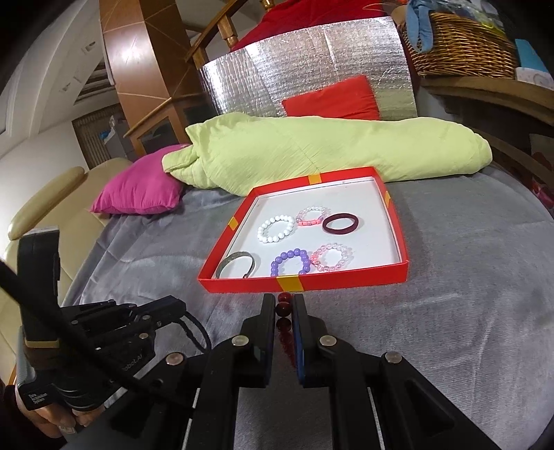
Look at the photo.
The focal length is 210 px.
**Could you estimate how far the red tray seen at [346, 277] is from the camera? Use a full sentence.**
The camera sees the red tray seen at [346, 277] at a depth of 8.3 in.

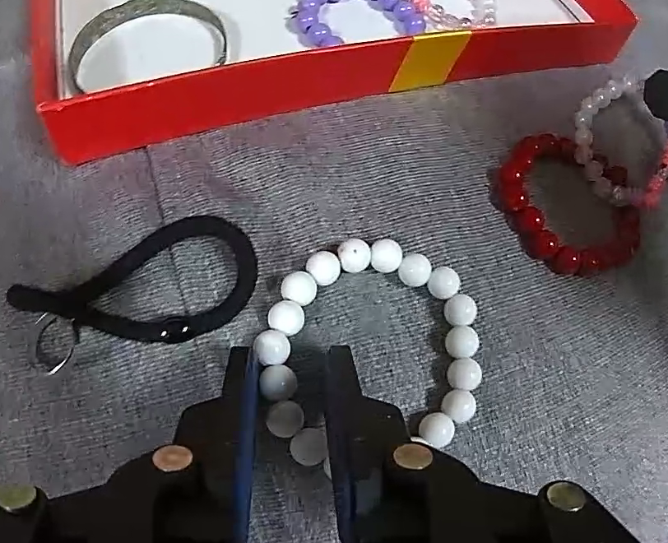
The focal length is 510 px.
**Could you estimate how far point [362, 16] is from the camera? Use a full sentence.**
The camera sees point [362, 16] at a depth of 7.6 in.

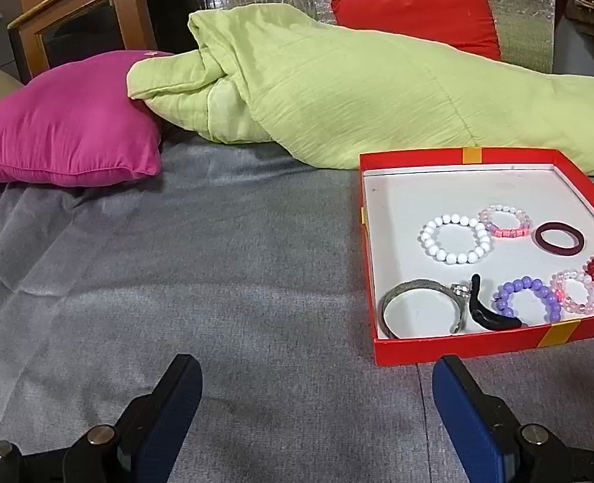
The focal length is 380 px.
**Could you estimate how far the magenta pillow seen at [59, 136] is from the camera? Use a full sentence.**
The camera sees the magenta pillow seen at [59, 136] at a depth of 18.1 in.

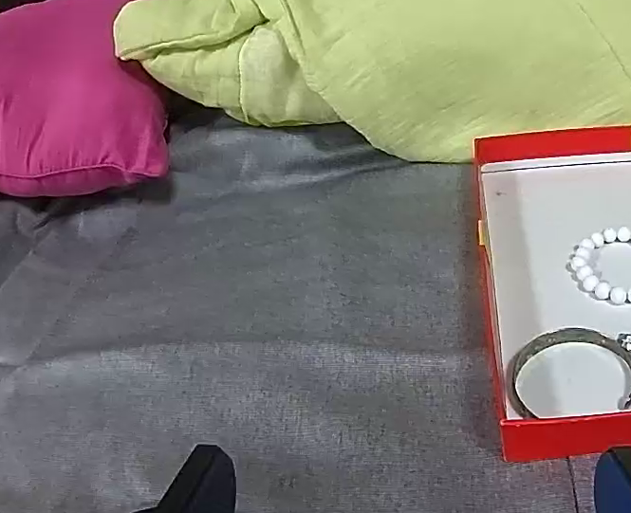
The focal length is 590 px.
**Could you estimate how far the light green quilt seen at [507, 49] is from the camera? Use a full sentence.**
The camera sees the light green quilt seen at [507, 49] at a depth of 16.4 in.

